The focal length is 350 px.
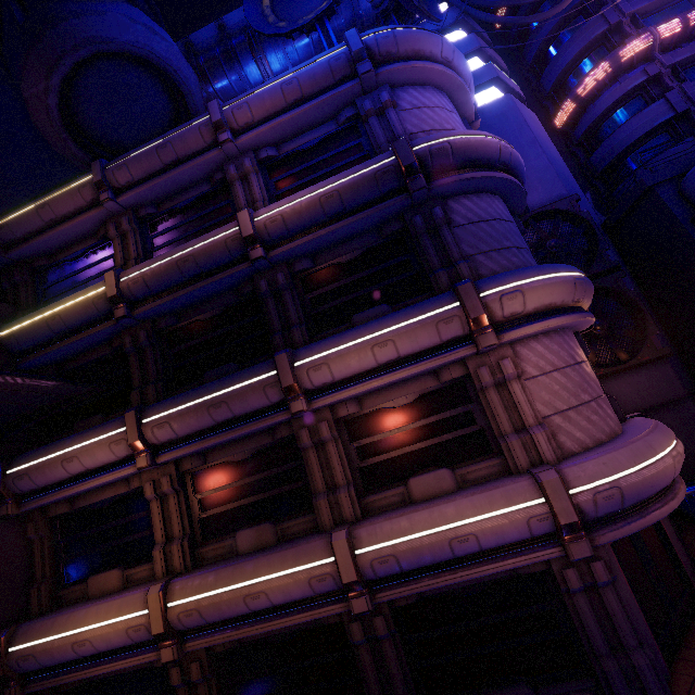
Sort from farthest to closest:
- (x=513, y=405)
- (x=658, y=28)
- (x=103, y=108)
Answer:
(x=658, y=28)
(x=103, y=108)
(x=513, y=405)

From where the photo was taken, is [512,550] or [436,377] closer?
[512,550]

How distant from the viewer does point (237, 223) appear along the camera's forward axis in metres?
10.6

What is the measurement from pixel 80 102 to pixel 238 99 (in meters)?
5.74

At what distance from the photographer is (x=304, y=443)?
9430mm

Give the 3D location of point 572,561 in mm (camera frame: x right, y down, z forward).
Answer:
(4952, 4713, 7637)

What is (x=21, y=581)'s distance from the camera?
1041 centimetres

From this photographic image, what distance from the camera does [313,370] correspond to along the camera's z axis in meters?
9.08

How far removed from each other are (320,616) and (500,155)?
13.2m

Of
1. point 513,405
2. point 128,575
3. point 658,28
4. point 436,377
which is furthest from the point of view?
point 658,28

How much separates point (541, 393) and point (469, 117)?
11.4 meters

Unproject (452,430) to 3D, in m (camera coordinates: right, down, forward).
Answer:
(2.78, 2.20, 9.21)

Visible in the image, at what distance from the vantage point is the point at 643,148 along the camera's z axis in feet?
70.7

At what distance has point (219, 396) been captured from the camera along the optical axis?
950 centimetres

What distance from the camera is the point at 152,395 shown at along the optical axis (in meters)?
10.8

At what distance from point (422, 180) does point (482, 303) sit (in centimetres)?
391

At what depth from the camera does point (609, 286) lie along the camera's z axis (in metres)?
15.4

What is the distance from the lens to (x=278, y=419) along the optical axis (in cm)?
938

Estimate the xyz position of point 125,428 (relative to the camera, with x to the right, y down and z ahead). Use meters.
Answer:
(-6.42, 2.34, 10.04)

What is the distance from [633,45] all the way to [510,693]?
32.0 m

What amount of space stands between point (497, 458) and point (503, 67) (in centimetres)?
2567

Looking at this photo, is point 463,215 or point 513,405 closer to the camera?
point 513,405

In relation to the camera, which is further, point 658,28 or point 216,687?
point 658,28
